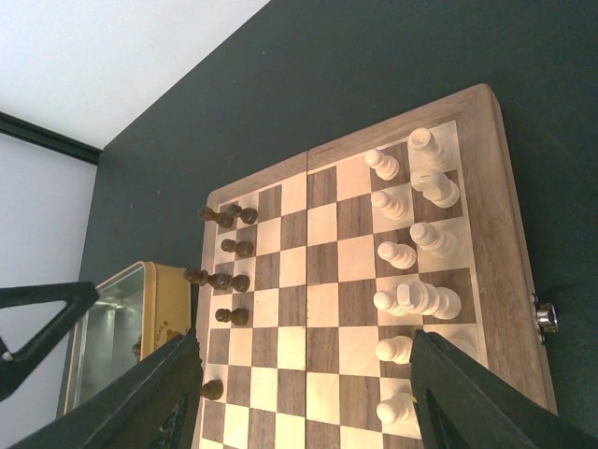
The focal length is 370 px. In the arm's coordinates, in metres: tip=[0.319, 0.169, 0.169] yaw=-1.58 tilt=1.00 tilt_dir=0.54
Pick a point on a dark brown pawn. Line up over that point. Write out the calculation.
Dark brown pawn: pixel (222, 219)
Where the gripper would land: (481, 355)
Error right in the image ≈ -0.204 m
Error up in the image ≈ 0.125 m
Image right, in the arm's axes = (cos(yaw), sin(yaw)) = (cos(-1.58), sin(-1.58)) = (-0.009, -1.000)
Image up, in the arm's axes = (-sin(yaw), cos(yaw)) = (1.000, -0.009)
Move = error right × image right + error up × image up = -0.204 × (-0.009, -1.000) + 0.125 × (1.000, -0.009) = (0.127, 0.203) m
New position = tip + move = (0.319, 0.169) + (0.127, 0.203) = (0.446, 0.372) m
Distance to move = √(0.127² + 0.203²) = 0.239 m
Lined up already (within 0.02 m)? 0.239 ≥ 0.02, so no
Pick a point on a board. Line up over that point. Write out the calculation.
Board: pixel (304, 378)
Where the gripper would land: (481, 355)
Error right in the image ≈ -0.115 m
Error up in the image ≈ -0.014 m
Image right, in the arm's axes = (cos(yaw), sin(yaw)) = (cos(-1.58), sin(-1.58)) = (-0.009, -1.000)
Image up, in the arm's axes = (-sin(yaw), cos(yaw)) = (1.000, -0.009)
Move = error right × image right + error up × image up = -0.115 × (-0.009, -1.000) + (-0.014) × (1.000, -0.009) = (-0.013, 0.115) m
New position = tip + move = (0.319, 0.169) + (-0.013, 0.115) = (0.306, 0.284) m
Distance to move = √((-0.013)² + 0.115²) = 0.116 m
Lined up already (within 0.02 m)? 0.116 ≥ 0.02, so no
